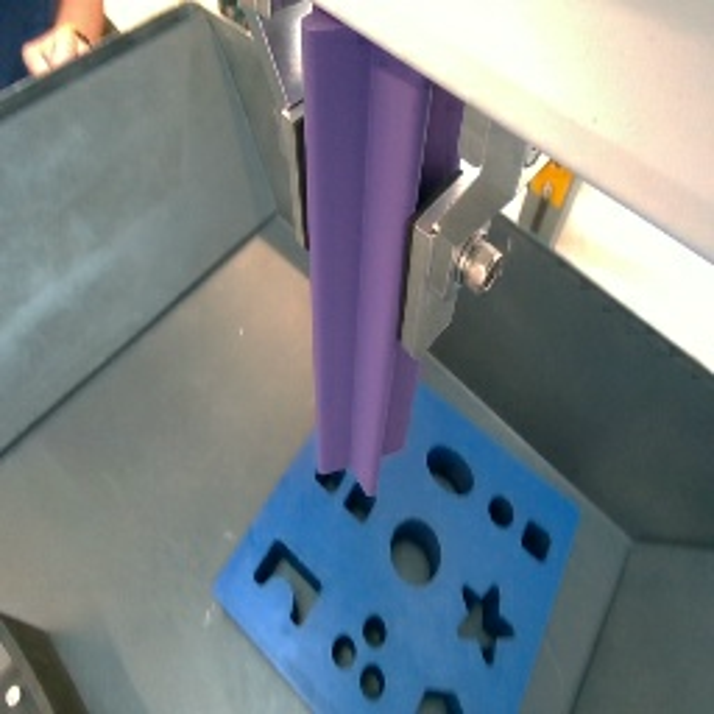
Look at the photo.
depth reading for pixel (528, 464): 45.6cm
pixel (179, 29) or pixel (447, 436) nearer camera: pixel (447, 436)
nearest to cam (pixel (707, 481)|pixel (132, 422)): pixel (707, 481)
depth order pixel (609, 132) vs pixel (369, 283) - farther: pixel (369, 283)
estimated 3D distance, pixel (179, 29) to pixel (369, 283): 52.6cm
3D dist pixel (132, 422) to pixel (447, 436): 32.9cm
